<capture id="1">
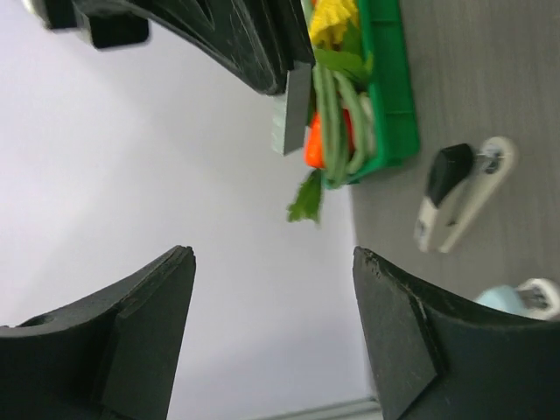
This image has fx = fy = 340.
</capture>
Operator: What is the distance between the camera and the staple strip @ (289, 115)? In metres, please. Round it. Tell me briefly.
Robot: About 0.13 meters.
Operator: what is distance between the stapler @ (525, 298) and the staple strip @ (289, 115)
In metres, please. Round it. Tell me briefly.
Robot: roughly 0.29 meters
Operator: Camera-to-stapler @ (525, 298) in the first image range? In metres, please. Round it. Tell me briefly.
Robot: About 0.29 meters from the camera.
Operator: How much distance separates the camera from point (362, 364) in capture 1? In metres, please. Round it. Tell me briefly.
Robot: The camera is 0.74 meters from point (362, 364) in capture 1.
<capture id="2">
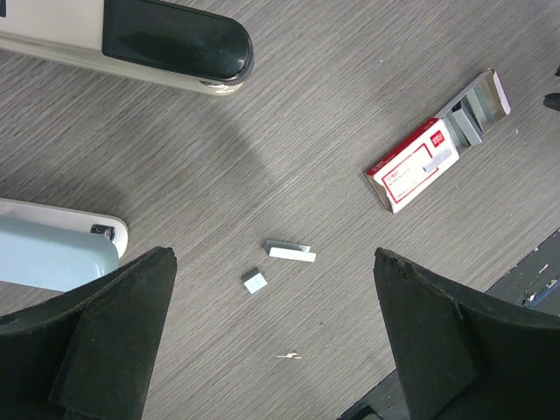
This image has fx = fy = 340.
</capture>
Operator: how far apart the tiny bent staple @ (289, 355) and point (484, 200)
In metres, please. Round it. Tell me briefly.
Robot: I'd say 0.22 meters.
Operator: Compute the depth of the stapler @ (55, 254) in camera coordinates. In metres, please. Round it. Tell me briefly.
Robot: Roughly 0.16 meters from the viewpoint.
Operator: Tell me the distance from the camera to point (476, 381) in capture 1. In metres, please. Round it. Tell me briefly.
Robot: About 0.06 meters from the camera.
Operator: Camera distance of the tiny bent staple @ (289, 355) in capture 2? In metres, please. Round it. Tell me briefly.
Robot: About 0.29 meters.
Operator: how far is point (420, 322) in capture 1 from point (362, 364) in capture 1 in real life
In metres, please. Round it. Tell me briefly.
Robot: I get 0.74 meters.
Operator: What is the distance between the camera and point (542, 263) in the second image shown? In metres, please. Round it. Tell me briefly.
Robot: 0.35 meters, roughly.
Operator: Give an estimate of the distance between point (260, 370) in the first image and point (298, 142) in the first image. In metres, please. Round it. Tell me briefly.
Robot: approx 0.66 meters
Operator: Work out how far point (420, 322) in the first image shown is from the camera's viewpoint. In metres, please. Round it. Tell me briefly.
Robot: Estimated at 0.08 meters.
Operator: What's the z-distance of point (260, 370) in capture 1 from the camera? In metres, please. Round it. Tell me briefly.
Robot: About 0.69 meters.
